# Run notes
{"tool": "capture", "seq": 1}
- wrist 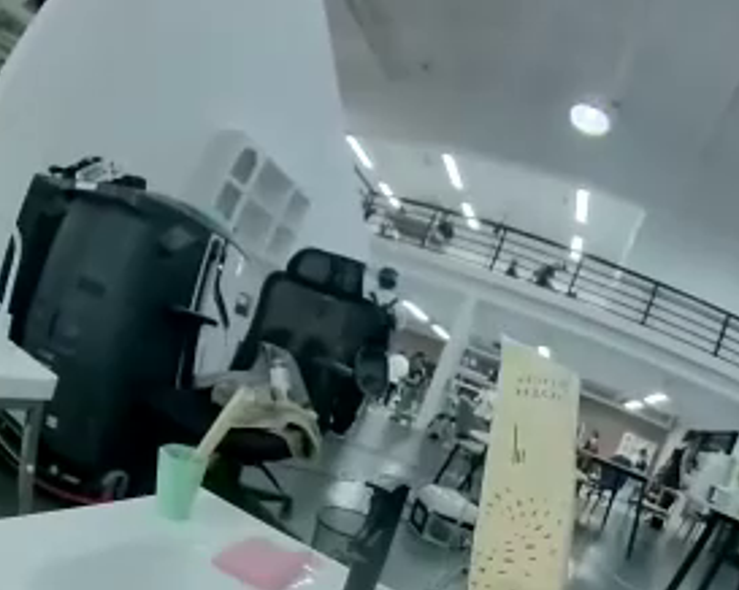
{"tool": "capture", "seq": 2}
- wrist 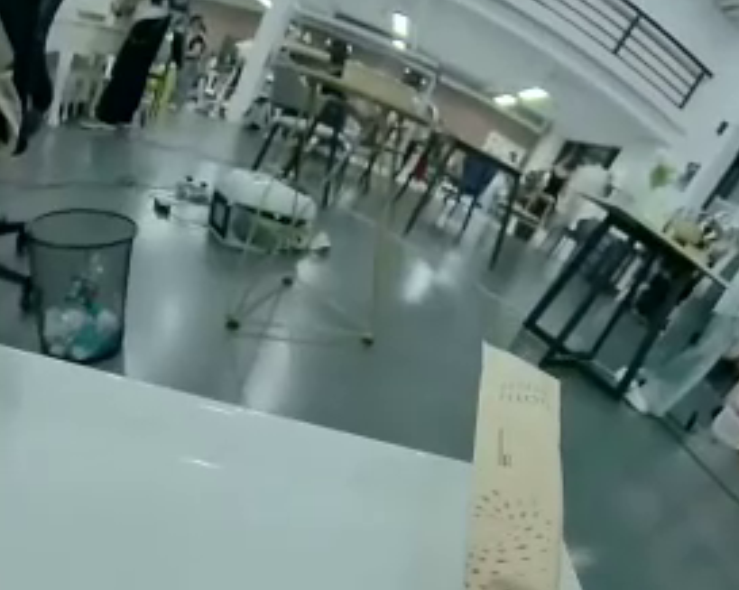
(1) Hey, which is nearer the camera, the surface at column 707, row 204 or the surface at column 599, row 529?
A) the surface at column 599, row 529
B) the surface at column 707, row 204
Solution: A)
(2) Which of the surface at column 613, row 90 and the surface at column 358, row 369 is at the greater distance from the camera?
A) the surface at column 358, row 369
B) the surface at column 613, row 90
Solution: B)
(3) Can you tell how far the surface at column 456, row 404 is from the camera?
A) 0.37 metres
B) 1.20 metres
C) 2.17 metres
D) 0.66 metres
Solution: B)
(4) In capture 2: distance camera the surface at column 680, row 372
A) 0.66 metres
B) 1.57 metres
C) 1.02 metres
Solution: B)
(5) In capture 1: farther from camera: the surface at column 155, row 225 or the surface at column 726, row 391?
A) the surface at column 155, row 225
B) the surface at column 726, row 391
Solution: B)
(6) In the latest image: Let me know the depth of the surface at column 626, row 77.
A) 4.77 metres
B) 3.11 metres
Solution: A)
